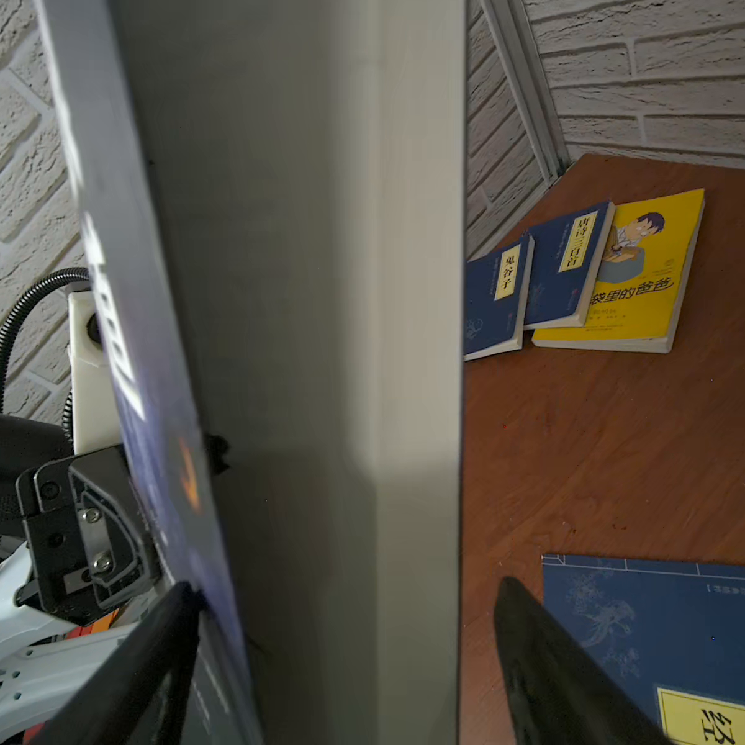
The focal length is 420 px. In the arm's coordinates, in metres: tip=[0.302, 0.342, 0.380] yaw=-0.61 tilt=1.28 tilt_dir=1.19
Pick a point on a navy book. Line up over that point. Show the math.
Navy book: pixel (707, 644)
Going straight down, the gripper lands at: (646, 733)
Error right in the image ≈ 0.061 m
Error up in the image ≈ 0.047 m
Image right, in the arm's axes = (cos(yaw), sin(yaw)) = (cos(-0.61), sin(-0.61)) = (0.820, -0.573)
Image up, in the arm's axes = (-sin(yaw), cos(yaw)) = (0.573, 0.820)
Move = error right × image right + error up × image up = 0.061 × (0.820, -0.573) + 0.047 × (0.573, 0.820) = (0.077, 0.004) m
Goal = tip + move = (0.302, 0.342) + (0.077, 0.004) = (0.379, 0.346) m
Length of the move = √(0.077² + 0.004²) = 0.077 m
Lined up to begin with (within 0.02 m)? 0.077 ≥ 0.02, so no
